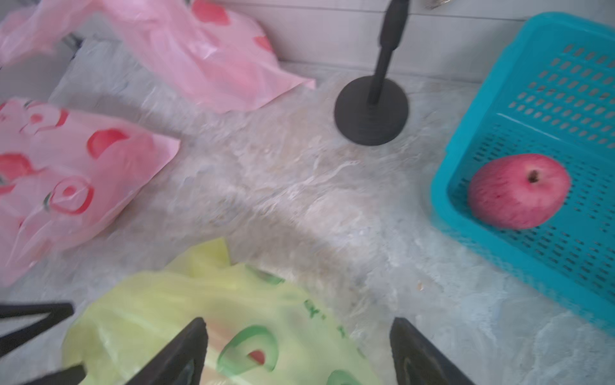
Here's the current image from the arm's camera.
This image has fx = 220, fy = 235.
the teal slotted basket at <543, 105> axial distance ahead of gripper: 24.8cm
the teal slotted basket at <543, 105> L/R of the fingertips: right
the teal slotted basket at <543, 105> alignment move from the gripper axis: right by 32.0cm, up by 6.7cm
